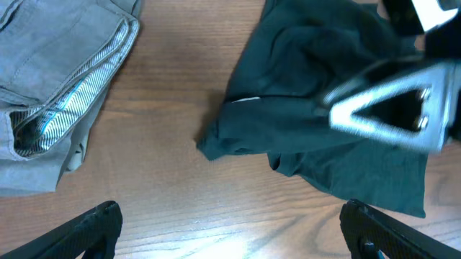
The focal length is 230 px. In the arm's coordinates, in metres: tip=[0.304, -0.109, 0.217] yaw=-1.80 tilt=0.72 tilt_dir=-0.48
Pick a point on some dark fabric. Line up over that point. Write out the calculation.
Dark fabric: pixel (319, 39)
Where the gripper would land: (194, 193)
Error right in the image: about 0.195 m
Error up in the image: about 0.252 m
Image right, in the arm's axes = (cos(yaw), sin(yaw)) = (cos(-1.80), sin(-1.80)) = (-0.227, -0.974)
Image up, in the arm's axes = (-sin(yaw), cos(yaw)) = (0.974, -0.227)
Move = error right * image right + error up * image up = 0.195 * (-0.227, -0.974) + 0.252 * (0.974, -0.227) = (0.201, -0.247) m
Target = tip + move = (0.304, -0.109) + (0.201, -0.247) = (0.505, -0.356) m
Length of the move = sqrt(0.201^2 + (-0.247)^2) = 0.318 m
Lined up before the move (within 0.02 m)? 0.318 >= 0.02, so no
